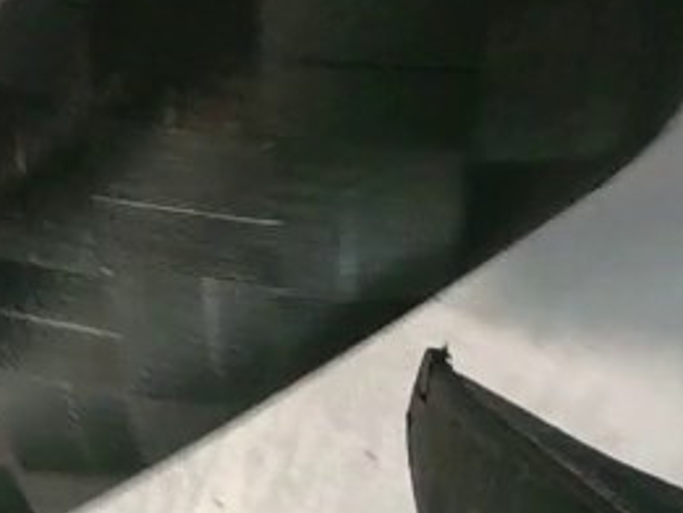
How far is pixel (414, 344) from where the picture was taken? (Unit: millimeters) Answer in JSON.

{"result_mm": 172}

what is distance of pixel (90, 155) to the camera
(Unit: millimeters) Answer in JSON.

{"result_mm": 126}

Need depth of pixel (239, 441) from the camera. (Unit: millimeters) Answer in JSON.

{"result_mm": 190}

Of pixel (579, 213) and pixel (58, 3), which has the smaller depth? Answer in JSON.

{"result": "pixel (58, 3)"}

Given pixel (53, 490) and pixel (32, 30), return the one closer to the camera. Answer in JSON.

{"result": "pixel (32, 30)"}

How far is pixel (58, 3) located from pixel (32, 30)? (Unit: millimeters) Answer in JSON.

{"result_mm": 5}

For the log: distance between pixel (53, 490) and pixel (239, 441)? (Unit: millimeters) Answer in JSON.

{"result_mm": 44}

